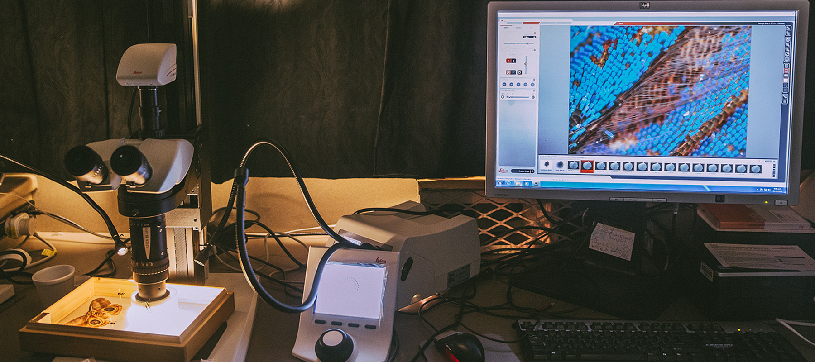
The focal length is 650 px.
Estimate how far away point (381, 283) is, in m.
0.93
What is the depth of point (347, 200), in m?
1.35
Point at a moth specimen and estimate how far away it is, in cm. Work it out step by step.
Position in the image: (97, 314)
Endpoints: (67, 325), (120, 305)
Span in the image = √((120 − 67)² + (325 − 305)²) = 57 px
Physical span ≈ 8.0 cm
Distance = focal length × physical span / span in the image = 650 × 8.0 / 57 = 91.2 cm
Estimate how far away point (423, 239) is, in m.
1.01
